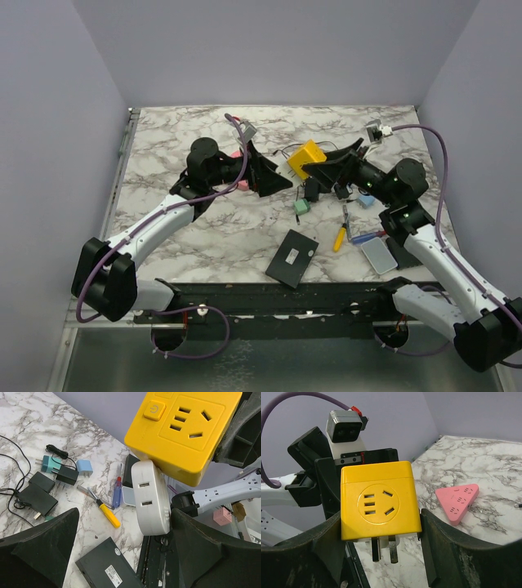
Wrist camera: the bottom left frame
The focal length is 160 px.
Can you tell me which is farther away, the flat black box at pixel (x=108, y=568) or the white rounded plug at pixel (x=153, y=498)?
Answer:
the flat black box
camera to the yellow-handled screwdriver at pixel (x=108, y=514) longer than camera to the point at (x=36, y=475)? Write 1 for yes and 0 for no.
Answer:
1
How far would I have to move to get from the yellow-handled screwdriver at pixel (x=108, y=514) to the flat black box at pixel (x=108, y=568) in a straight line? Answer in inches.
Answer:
5.7 in
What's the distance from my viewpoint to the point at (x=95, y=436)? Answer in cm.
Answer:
64.3 cm
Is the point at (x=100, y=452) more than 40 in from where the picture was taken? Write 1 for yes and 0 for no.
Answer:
0
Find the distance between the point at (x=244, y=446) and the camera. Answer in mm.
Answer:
167 mm
